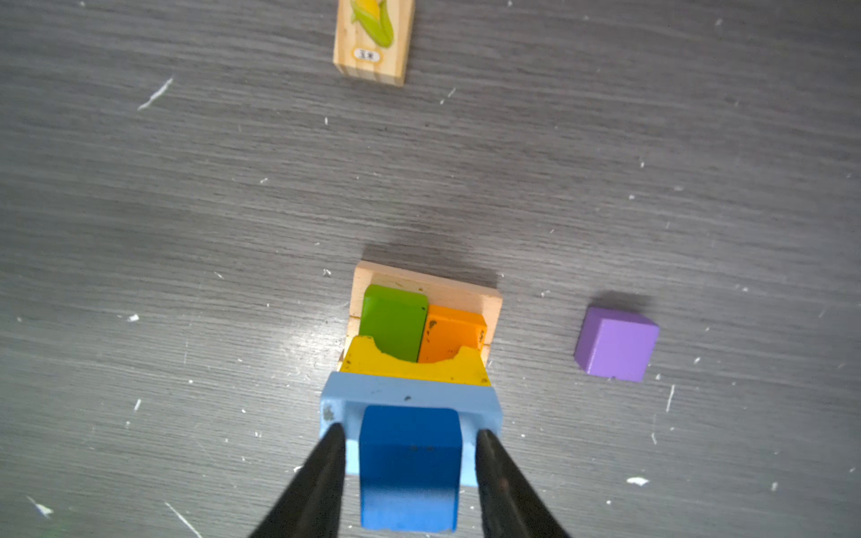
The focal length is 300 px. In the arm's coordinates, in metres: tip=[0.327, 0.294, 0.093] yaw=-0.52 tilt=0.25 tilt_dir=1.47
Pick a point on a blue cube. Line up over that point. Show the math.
Blue cube: at (410, 441)
Where the gripper would land: (409, 443)
Gap right in the picture ≈ 0.001 m
Gap up in the picture ≈ 0.008 m
Picture right, in the arm's axes = (cos(yaw), sin(yaw)) = (cos(-0.52), sin(-0.52)) = (0.868, -0.497)
Picture up, in the arm's axes = (-sin(yaw), cos(yaw)) = (0.497, 0.868)
Move = gap right × picture right + gap up × picture up = 0.001 × (0.868, -0.497) + 0.008 × (0.497, 0.868) = (0.005, 0.006) m
Target = tip + move = (0.327, 0.294) + (0.005, 0.006) = (0.332, 0.300) m
Distance to move = √(0.005² + 0.006²) = 0.008 m
Lined up to begin with (within 0.02 m)? 0.008 < 0.02, so yes
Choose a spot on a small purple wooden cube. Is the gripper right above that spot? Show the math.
Small purple wooden cube: at (617, 340)
Where the gripper would land: (409, 443)
Gap right in the picture ≈ 0.098 m
Gap up in the picture ≈ 0.003 m
Picture right, in the arm's axes = (cos(yaw), sin(yaw)) = (cos(-0.52), sin(-0.52)) = (0.868, -0.497)
Picture up, in the arm's axes = (-sin(yaw), cos(yaw)) = (0.497, 0.868)
Move = gap right × picture right + gap up × picture up = 0.098 × (0.868, -0.497) + 0.003 × (0.497, 0.868) = (0.087, -0.046) m
Target = tip + move = (0.327, 0.294) + (0.087, -0.046) = (0.414, 0.248) m
Distance to move = √(0.087² + (-0.046)²) = 0.098 m
Lined up (within 0.02 m)? 0.098 ≥ 0.02, so no
